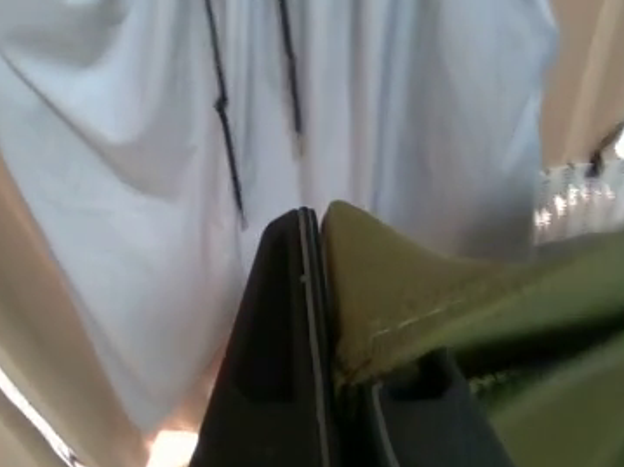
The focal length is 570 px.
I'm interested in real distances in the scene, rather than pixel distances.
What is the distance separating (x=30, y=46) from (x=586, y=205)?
0.698 meters

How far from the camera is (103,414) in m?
0.787

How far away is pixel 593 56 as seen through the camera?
967 mm

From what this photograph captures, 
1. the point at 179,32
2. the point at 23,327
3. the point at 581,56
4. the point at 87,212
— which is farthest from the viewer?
the point at 581,56

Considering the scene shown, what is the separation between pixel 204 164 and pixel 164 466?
0.749m

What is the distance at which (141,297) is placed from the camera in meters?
0.501

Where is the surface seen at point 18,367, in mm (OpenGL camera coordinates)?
(-340, -155, -630)

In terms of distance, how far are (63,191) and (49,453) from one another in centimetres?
48.4

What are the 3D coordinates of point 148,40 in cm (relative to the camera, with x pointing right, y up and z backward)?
(-9.6, 11.4, -33.2)

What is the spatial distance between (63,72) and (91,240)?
150 mm

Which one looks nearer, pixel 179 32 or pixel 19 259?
pixel 179 32

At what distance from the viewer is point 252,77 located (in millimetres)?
340

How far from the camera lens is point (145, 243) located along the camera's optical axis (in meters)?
0.468

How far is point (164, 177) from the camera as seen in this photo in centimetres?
41.3

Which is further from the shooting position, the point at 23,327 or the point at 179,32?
the point at 23,327

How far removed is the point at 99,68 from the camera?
13.98 inches

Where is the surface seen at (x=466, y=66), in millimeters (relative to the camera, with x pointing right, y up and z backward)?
(75, 82, -286)

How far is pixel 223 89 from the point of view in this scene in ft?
1.124

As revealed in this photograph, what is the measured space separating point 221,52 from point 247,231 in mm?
149

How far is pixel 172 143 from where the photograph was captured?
1.263 ft

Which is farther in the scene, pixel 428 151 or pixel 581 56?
pixel 581 56

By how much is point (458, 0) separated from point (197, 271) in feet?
0.988

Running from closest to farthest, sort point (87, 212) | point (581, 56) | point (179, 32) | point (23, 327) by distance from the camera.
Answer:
point (179, 32) < point (87, 212) < point (23, 327) < point (581, 56)
